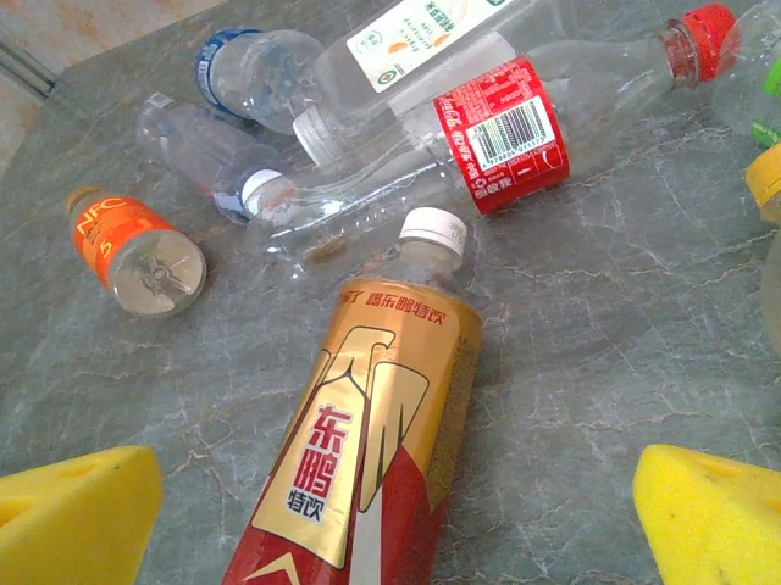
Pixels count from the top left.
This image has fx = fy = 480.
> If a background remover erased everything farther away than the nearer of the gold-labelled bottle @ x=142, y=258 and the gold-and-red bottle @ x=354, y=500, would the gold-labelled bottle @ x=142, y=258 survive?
No
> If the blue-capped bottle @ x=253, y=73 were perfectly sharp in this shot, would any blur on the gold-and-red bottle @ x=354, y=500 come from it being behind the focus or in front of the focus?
In front of the focus
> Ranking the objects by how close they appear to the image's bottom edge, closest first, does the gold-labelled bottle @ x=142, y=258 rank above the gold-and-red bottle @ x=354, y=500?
No
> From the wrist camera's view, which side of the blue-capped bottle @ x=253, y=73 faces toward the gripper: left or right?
Right
